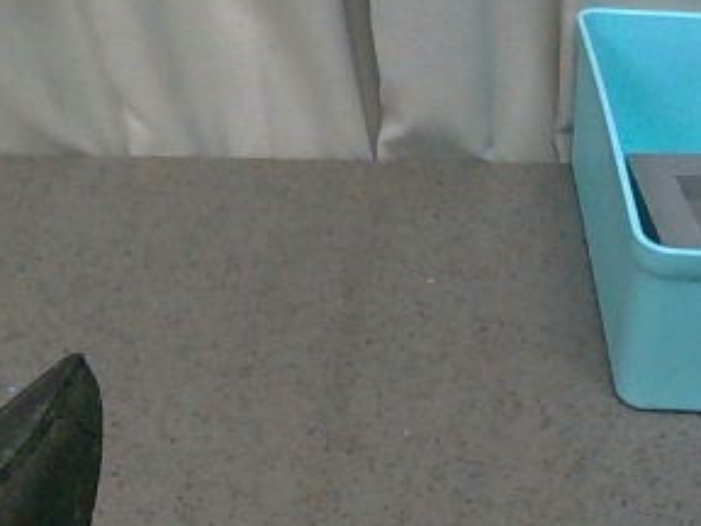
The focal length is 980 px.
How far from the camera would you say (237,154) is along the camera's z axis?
0.644 meters

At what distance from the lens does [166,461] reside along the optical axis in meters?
0.436

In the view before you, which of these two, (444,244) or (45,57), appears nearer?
(444,244)

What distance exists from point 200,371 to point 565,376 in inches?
7.00

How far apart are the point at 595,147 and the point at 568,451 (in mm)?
168

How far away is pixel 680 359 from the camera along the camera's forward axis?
42.2cm

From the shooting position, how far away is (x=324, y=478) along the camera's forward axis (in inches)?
16.80

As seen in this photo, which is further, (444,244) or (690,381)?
(444,244)

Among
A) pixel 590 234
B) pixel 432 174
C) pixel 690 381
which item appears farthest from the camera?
pixel 432 174

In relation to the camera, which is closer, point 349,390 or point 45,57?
point 349,390

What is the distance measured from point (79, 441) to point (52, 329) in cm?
43.2

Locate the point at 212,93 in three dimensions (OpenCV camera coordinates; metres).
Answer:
(-0.087, -0.108, 0.618)

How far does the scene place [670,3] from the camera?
0.571 meters

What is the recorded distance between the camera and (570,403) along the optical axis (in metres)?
0.459

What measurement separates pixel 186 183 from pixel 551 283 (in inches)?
9.35

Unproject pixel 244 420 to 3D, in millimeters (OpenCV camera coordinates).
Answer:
(-48, 71, 455)

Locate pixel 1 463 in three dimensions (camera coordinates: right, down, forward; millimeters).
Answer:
(-28, 16, 82)

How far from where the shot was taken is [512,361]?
48.3cm

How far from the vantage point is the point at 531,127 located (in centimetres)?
62.9

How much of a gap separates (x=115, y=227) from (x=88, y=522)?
19.48 inches

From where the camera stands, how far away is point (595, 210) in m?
0.514

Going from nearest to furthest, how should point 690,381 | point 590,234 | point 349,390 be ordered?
point 690,381 < point 349,390 < point 590,234

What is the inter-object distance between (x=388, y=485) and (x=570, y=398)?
0.333 feet
